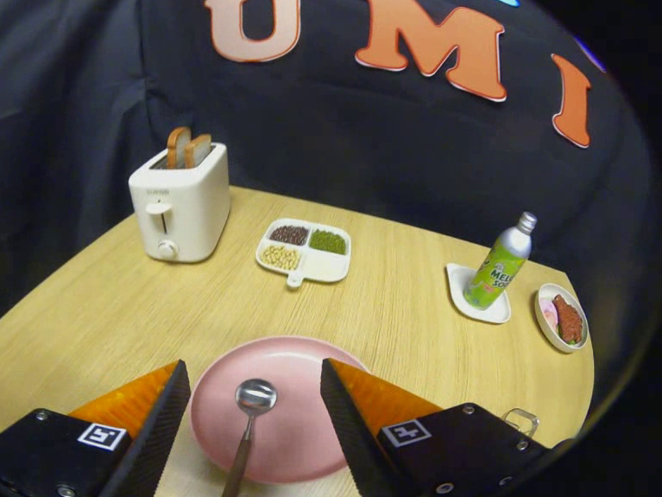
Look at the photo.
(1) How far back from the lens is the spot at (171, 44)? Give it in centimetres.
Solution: 52.8 cm.
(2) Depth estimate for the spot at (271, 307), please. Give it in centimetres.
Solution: 37.8 cm.
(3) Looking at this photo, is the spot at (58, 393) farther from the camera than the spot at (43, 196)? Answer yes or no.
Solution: No.
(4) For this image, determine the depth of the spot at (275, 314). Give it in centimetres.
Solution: 36.9 cm.
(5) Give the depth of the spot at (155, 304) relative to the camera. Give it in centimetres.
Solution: 33.0 cm.
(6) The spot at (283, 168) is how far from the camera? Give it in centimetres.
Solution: 75.2 cm.
